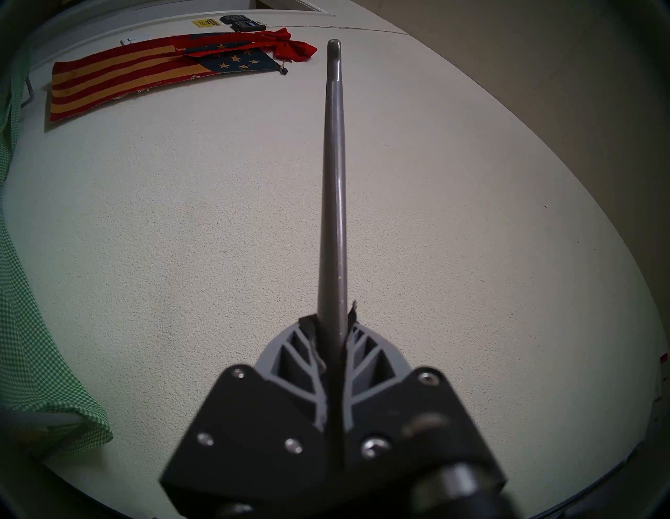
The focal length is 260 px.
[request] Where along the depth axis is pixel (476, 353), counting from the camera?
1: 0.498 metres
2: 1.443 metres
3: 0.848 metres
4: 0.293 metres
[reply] 1
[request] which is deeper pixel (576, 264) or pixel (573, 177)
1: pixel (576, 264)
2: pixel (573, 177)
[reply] 2
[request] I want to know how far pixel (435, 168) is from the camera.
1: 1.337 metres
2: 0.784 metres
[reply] 2
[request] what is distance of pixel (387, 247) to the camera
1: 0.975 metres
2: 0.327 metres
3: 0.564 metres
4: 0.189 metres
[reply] 3
